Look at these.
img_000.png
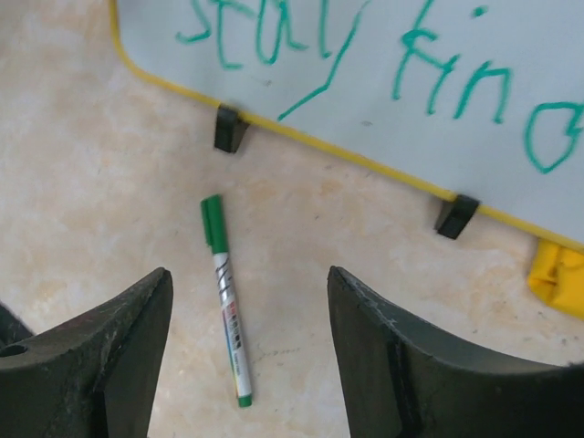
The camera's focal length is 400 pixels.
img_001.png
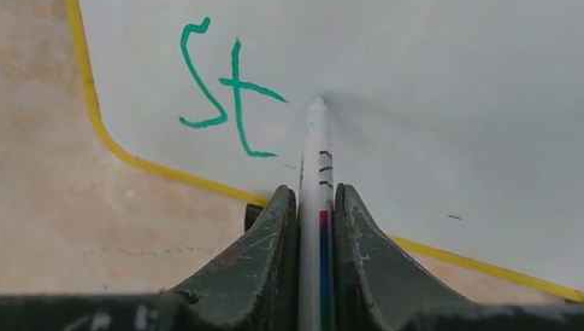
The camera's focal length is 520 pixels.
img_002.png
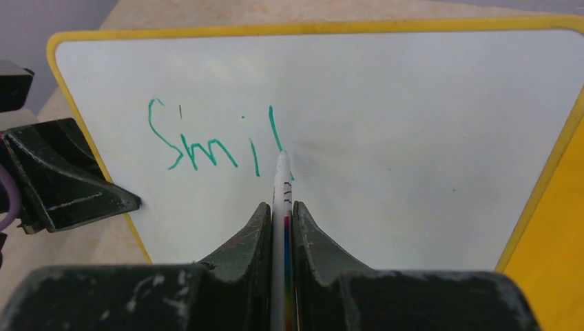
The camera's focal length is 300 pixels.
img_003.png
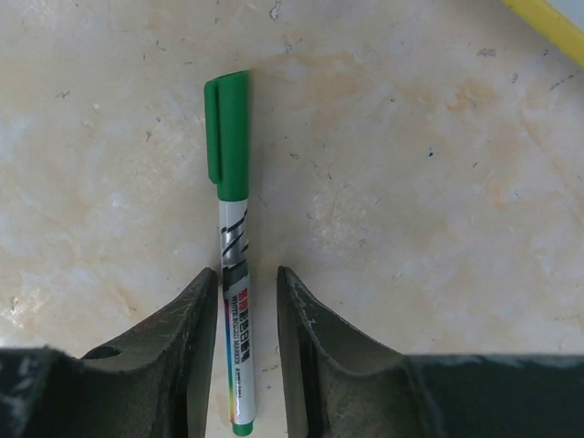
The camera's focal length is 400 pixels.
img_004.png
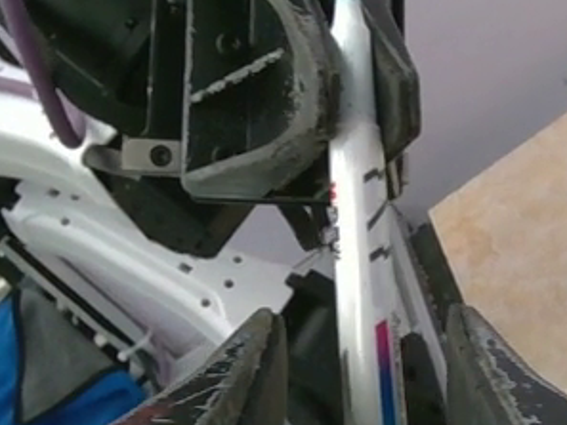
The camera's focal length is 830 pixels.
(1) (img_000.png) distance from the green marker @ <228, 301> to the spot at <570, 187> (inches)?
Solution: 8.1 inches.
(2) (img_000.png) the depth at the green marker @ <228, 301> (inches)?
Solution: 10.1 inches.
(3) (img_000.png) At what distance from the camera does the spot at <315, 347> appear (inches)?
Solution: 10.3 inches.
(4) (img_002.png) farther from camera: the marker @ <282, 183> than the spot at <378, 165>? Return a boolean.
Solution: False
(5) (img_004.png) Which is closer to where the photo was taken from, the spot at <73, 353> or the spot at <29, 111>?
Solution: The spot at <29, 111>.
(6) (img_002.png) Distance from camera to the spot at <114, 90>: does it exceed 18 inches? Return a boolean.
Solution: False
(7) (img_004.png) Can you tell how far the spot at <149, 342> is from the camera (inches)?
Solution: 35.3 inches.
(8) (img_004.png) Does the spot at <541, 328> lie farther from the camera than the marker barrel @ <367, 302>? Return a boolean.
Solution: True
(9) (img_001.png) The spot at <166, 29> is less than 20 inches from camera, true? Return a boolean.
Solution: True
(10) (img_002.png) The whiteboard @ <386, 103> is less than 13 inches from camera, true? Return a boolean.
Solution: True
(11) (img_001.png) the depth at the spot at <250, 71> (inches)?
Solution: 8.4 inches.
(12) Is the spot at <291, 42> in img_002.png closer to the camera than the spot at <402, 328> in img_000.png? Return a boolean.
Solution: False
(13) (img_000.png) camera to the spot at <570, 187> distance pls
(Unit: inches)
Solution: 8.7 inches.
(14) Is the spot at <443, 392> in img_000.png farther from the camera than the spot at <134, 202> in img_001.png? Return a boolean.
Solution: False
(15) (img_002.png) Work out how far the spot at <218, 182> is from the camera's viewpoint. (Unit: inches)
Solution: 10.1 inches.
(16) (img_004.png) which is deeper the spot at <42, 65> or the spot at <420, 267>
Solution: The spot at <420, 267>.
